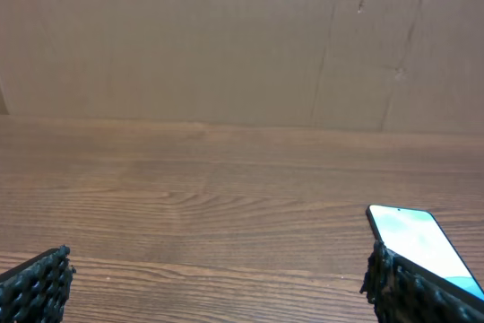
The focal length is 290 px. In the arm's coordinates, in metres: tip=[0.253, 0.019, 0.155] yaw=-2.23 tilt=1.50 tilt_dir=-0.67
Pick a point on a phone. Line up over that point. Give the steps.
Phone: at (407, 228)
Spot straight below the gripper: below the image
Gap right in the image ≈ 0.238 m
Gap up in the image ≈ 0.189 m
Image right, in the arm's axes = (cos(yaw), sin(yaw)) = (cos(-2.23), sin(-2.23)) = (-0.612, -0.790)
Image up, in the arm's axes = (-sin(yaw), cos(yaw)) = (0.790, -0.612)
Move = gap right × image right + gap up × image up = 0.238 × (-0.612, -0.790) + 0.189 × (0.790, -0.612) = (0.004, -0.304) m
Target = tip + move = (0.253, 0.019) + (0.004, -0.304) = (0.257, -0.285) m
Distance to move = √(0.004² + (-0.304)²) = 0.304 m
Lined up before moving (within 0.02 m)? 0.304 ≥ 0.02, so no
